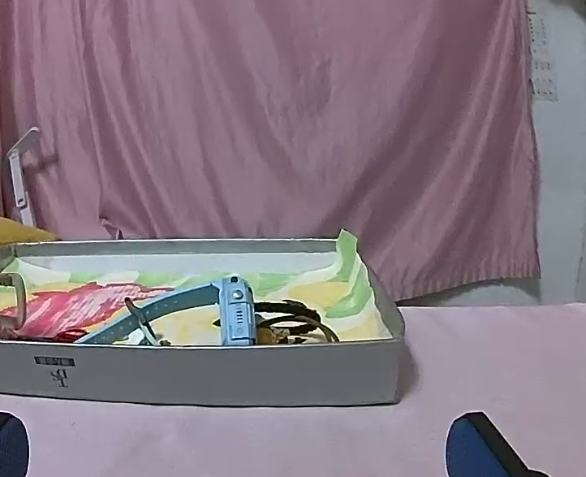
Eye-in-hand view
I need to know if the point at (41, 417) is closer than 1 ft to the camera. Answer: yes
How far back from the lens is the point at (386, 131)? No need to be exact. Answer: The depth of the point at (386, 131) is 4 ft.
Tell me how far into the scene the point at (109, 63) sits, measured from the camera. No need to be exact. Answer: The camera is separated from the point at (109, 63) by 4 ft.
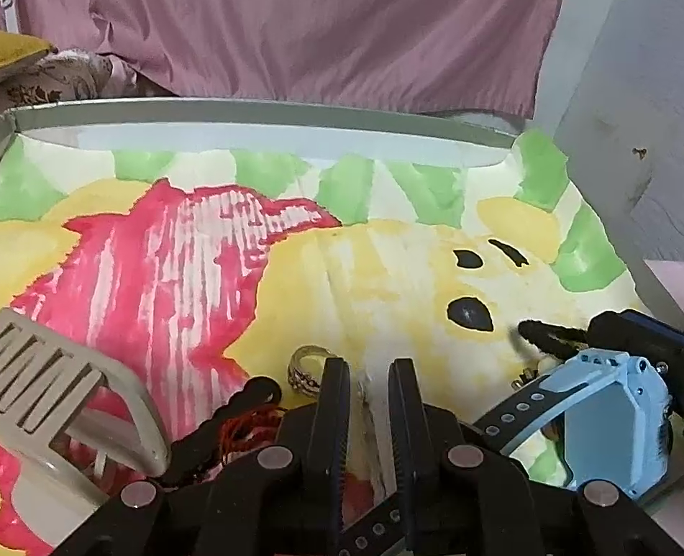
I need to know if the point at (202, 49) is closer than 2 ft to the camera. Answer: no
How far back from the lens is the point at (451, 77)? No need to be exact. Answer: The depth of the point at (451, 77) is 4 ft.
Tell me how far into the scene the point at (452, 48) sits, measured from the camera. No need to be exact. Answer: The camera is separated from the point at (452, 48) by 4 ft.
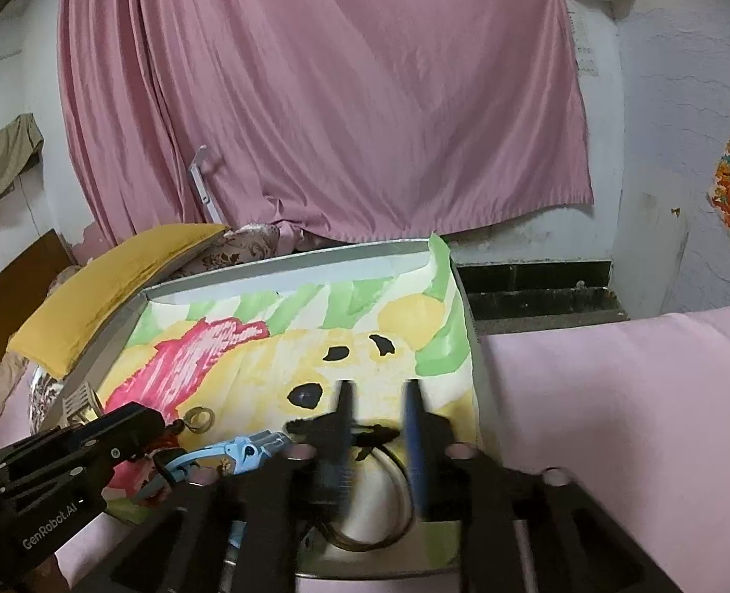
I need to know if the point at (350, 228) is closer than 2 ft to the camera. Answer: no
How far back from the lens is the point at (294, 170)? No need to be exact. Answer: The depth of the point at (294, 170) is 4 ft.
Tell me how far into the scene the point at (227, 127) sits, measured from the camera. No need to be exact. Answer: The camera is separated from the point at (227, 127) by 4 ft.
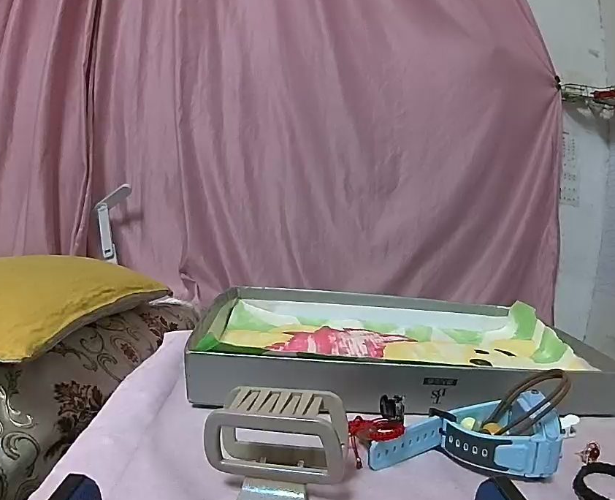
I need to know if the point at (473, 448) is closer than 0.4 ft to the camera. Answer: no
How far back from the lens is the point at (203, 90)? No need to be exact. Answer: The depth of the point at (203, 90) is 5 ft.
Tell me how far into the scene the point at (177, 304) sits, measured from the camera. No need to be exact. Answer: The camera is separated from the point at (177, 304) by 4 ft.
